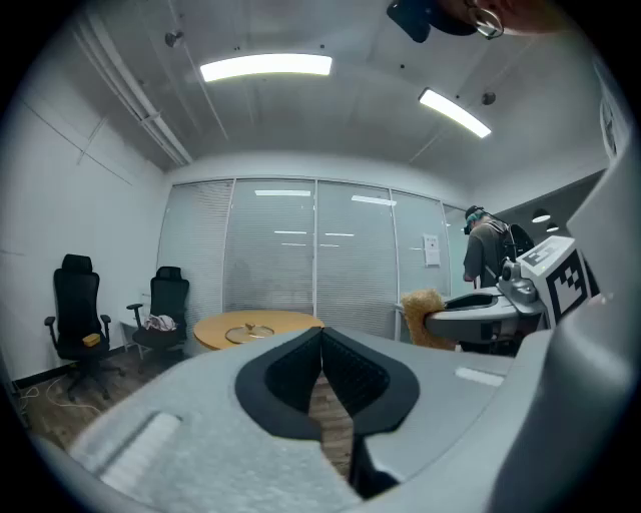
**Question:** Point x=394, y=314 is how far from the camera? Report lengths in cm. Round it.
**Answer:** Its depth is about 181 centimeters.

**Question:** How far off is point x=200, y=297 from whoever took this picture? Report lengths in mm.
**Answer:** It's 1527 millimeters away.

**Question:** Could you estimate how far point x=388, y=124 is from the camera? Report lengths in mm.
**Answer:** 2075 millimeters.

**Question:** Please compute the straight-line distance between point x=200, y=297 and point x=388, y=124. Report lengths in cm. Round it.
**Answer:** Close to 392 centimeters.

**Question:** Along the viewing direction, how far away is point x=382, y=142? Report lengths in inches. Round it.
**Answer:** Approximately 87 inches.

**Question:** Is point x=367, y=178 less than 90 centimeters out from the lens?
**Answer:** no

